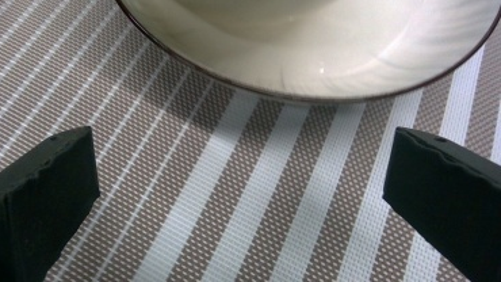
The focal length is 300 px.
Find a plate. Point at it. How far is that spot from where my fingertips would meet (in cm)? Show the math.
Where the fingertips would meet: at (236, 135), depth ≈ 11.2 cm
Plate: at (310, 29), depth ≈ 14.0 cm
Ahead = object depth − fingertip depth = 14.0 − 11.2 = 2.8 cm
Right of the fingertips ≈ 3.8 cm
Down from the fingertips ≈ -4.9 cm
Straight-line distance = √(ahead² + right² + down²) = √(2.8² + 3.8² + (-4.9)²) = 6.8 cm
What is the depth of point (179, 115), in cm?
13.2
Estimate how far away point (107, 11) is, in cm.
15.1
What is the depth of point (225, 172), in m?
0.123
